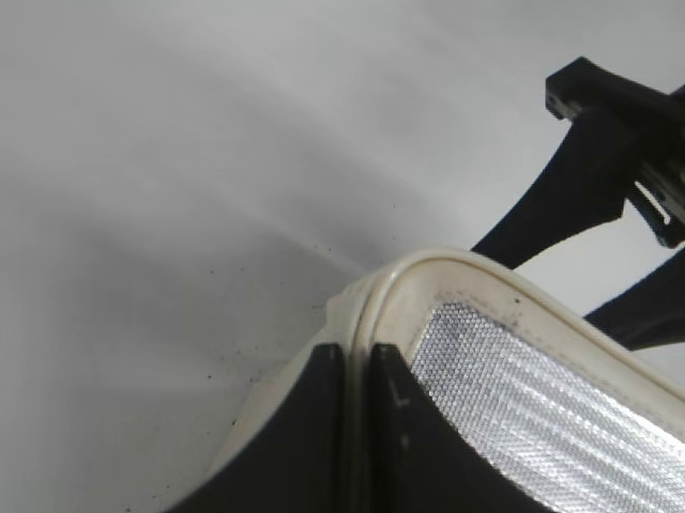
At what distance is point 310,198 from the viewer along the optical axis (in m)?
0.289

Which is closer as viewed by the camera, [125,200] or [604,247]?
[125,200]

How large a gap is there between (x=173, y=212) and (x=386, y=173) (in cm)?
12.4

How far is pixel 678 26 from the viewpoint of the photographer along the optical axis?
491 mm

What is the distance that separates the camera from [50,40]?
0.887 feet

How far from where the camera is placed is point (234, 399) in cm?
23.7

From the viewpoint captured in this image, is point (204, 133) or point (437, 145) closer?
point (204, 133)

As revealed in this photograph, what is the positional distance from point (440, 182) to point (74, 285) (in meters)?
0.208

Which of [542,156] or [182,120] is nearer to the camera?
[182,120]

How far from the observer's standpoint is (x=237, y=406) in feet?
0.773

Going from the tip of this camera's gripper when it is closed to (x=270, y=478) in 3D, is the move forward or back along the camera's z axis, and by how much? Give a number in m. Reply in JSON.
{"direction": "back", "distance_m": 0.051}

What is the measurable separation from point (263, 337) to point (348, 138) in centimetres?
13.0

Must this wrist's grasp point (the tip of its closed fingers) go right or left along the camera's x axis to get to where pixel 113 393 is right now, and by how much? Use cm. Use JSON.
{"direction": "left", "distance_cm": 9.8}

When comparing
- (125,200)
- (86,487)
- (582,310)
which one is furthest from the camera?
(582,310)

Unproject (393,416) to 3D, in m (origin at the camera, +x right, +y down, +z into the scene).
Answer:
(0.008, 0.029, 0.086)

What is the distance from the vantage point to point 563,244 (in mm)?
338

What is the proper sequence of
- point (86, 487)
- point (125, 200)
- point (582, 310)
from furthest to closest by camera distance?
1. point (582, 310)
2. point (125, 200)
3. point (86, 487)

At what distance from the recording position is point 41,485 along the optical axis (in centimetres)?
20.2

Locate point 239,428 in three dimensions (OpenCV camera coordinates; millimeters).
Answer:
(-45, 82, 229)

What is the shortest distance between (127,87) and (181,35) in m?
0.047

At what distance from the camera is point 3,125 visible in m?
0.246

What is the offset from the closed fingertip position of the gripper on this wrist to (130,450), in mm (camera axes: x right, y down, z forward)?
(-89, 54, 96)

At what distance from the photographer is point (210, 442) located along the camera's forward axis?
22.7cm

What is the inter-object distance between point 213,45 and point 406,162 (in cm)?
13.1

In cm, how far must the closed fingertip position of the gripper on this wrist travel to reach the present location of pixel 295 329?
14.0

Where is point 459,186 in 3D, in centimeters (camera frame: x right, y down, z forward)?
(7.3, -3.3, 32.8)

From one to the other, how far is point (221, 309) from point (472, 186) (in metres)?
0.175
